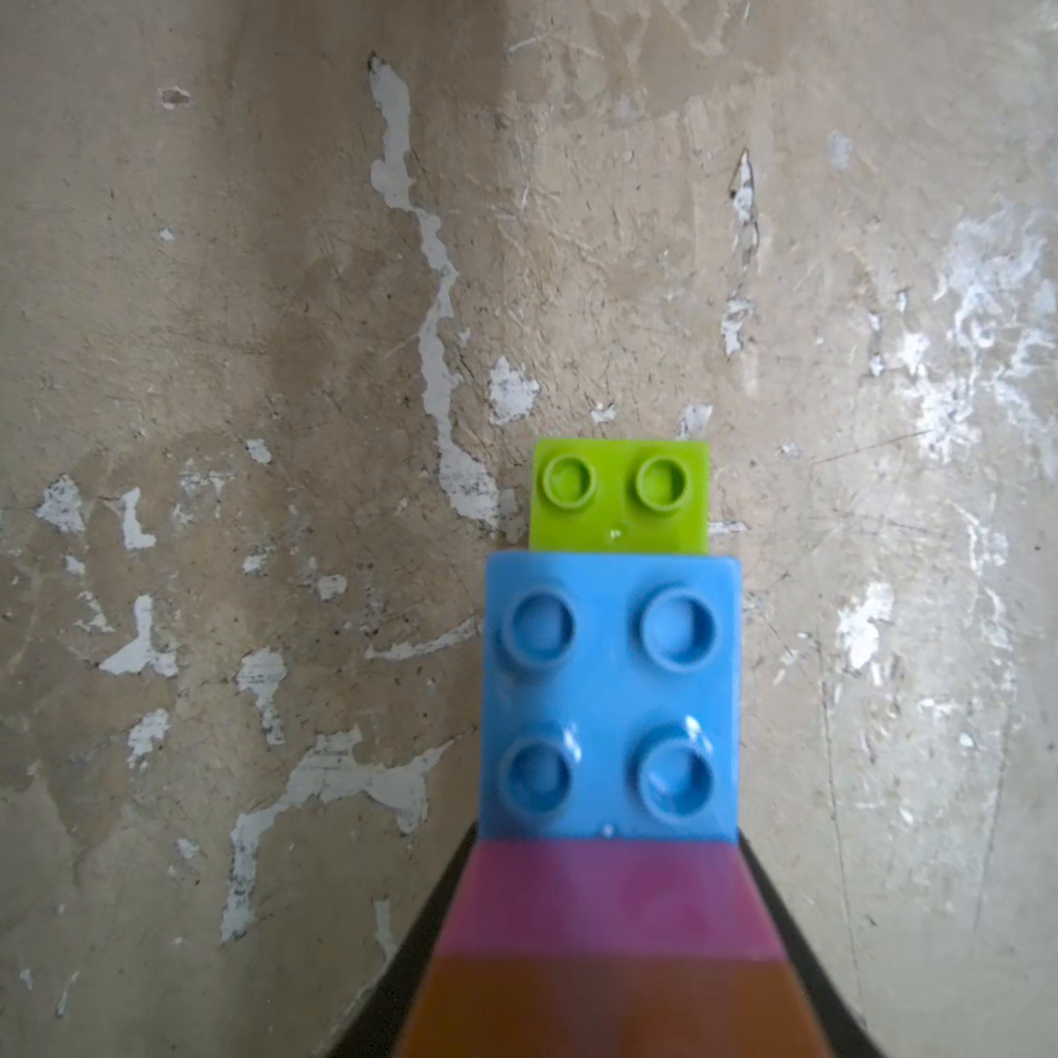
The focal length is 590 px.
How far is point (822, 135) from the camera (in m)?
0.14
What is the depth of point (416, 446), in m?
0.15
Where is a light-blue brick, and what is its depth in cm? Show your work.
Position in the image: (611, 633)
Edge pixels: (483, 693), (737, 699)
Size in the image = √((737 - 483)² + (699 - 693)²) = 254 px
True size ≈ 3.1 cm
Depth = focal length × true size / size in the image = 590 × 3.1 / 254 = 7.2 cm
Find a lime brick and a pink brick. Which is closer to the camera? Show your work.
Lime brick: at (617, 494), depth ≈ 10.3 cm
Pink brick: at (547, 897), depth ≈ 6.0 cm
Depths: 6.0 < 10.3
Closer to the camera: pink brick
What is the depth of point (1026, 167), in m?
0.14
